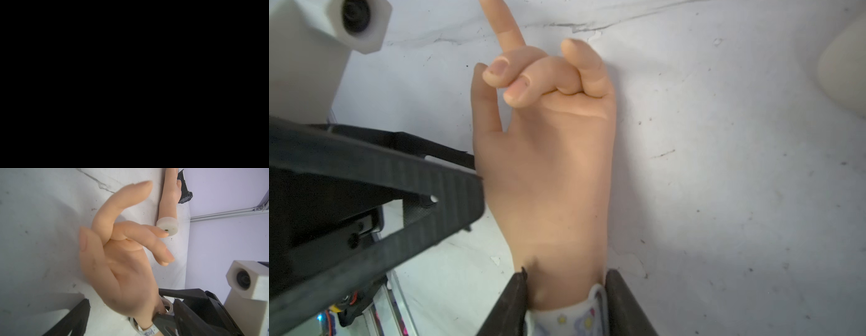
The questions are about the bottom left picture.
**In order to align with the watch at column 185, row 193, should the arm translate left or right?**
right

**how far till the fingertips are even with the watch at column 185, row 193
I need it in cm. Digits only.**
33.9

